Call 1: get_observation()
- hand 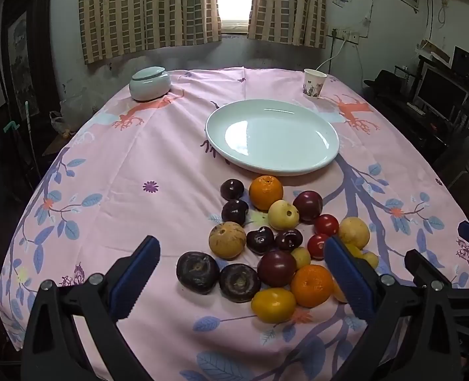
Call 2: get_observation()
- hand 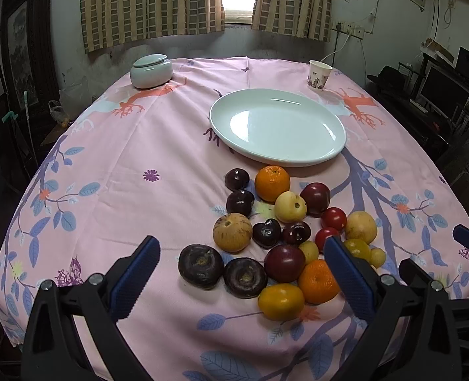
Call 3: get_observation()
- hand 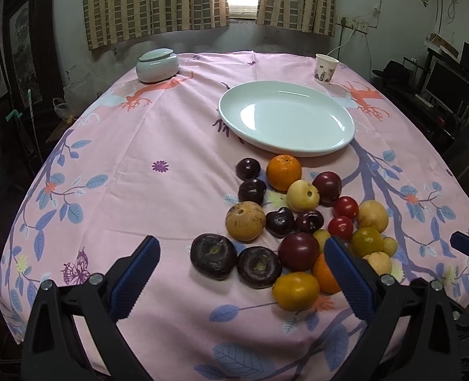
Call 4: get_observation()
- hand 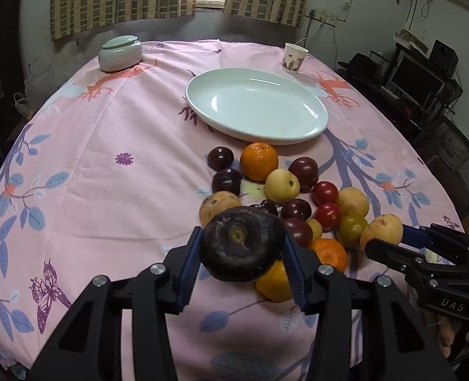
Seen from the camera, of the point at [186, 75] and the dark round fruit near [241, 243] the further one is the point at [186, 75].
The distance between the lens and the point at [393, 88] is 110.6cm.
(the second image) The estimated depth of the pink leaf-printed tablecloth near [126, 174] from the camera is 28.7cm.
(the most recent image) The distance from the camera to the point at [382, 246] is 12.3cm.
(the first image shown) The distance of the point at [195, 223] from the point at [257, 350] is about 17.2cm.
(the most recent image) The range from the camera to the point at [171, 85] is 37.3cm.
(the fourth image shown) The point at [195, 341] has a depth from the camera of 12.5cm.
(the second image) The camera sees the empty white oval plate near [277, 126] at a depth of 37.4cm.
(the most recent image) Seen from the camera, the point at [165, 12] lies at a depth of 70.7cm.
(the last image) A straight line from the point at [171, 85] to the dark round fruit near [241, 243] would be 38.9cm long.
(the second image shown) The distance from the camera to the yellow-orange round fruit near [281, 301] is 15.5cm.
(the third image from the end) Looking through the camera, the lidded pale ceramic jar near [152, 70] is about 47.9cm away.
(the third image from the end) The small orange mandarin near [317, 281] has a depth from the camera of 16.7cm.
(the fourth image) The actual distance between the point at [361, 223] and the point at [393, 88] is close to 168.5cm.
